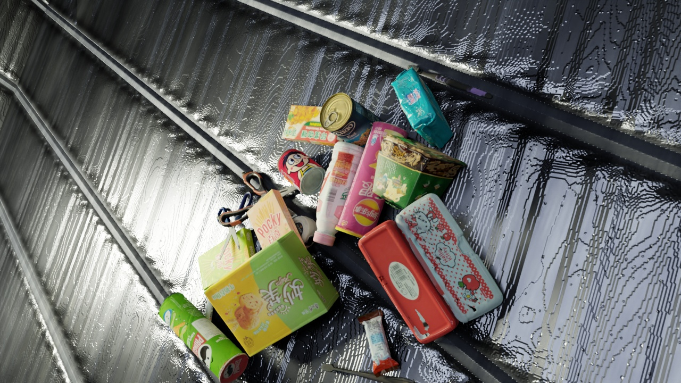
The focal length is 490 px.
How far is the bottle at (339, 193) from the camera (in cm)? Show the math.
Endpoints: (350, 143), (318, 243)
Real size: about 20.2 cm
Size in pixels = sqrt((350 - 318)^2 + (243 - 143)^2) = 105 px
Distance = focal length * real size / size in pixels = 490 * 20.2 / 105 = 94.3 cm
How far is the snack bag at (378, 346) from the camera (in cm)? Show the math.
Endpoints: (368, 313), (386, 372)
Real size: about 10.5 cm
Size in pixels = sqrt((386 - 368)^2 + (372 - 313)^2) = 62 px
Distance = focal length * real size / size in pixels = 490 * 10.5 / 62 = 83.0 cm
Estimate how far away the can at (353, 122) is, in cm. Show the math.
Endpoints: (323, 103), (368, 135)
Real size: about 10.5 cm
Size in pixels = sqrt((368 - 323)^2 + (135 - 103)^2) = 55 px
Distance = focal length * real size / size in pixels = 490 * 10.5 / 55 = 93.5 cm
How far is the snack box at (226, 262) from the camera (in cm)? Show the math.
Endpoints: (200, 274), (252, 235)
Real size: about 14.6 cm
Size in pixels = sqrt((252 - 200)^2 + (274 - 235)^2) = 65 px
Distance = focal length * real size / size in pixels = 490 * 14.6 / 65 = 110.1 cm
